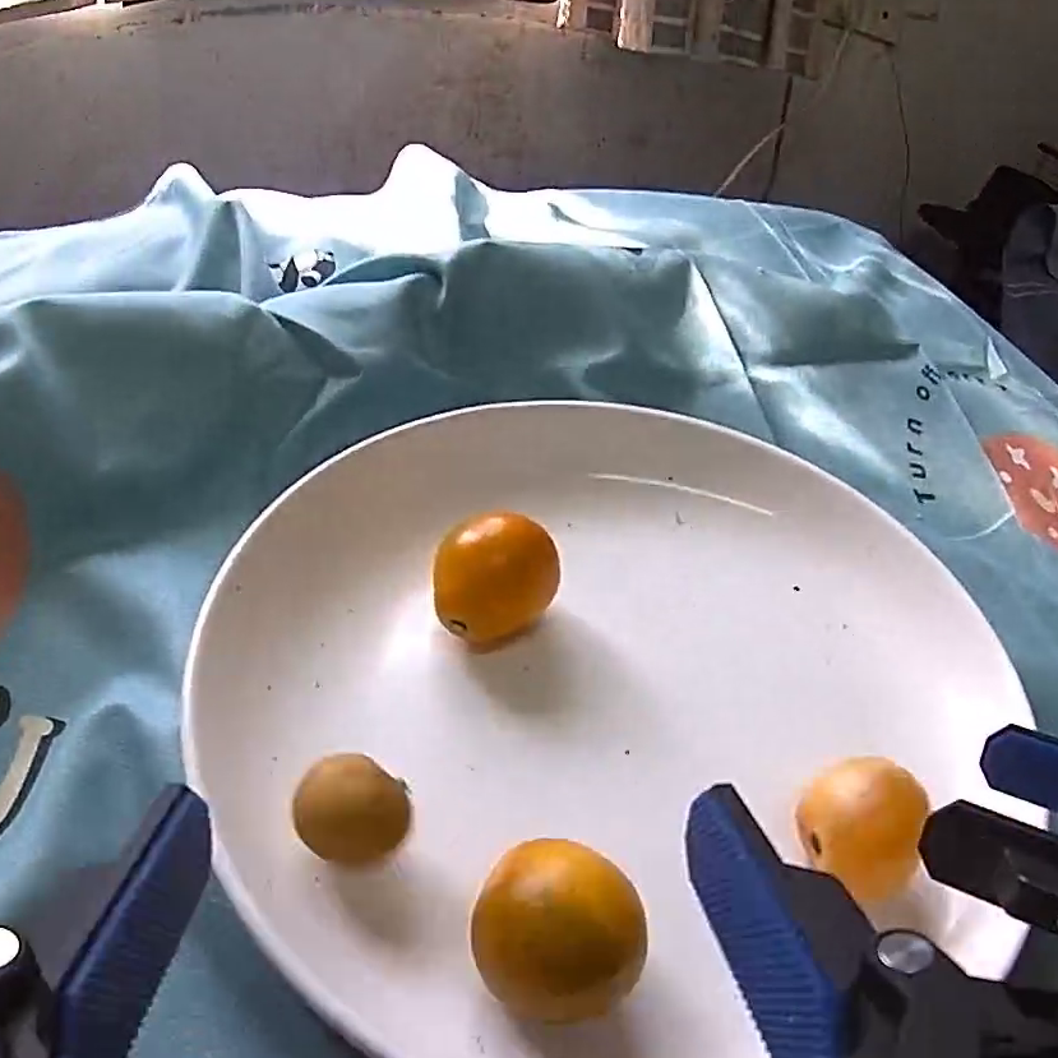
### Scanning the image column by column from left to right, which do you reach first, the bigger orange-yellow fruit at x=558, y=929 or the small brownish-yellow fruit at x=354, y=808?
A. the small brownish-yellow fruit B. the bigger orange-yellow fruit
A

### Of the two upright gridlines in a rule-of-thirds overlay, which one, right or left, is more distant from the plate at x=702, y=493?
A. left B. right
A

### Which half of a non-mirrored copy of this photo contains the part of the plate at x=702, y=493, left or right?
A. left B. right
B

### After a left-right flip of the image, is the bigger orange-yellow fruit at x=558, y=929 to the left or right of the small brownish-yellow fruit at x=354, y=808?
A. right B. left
B

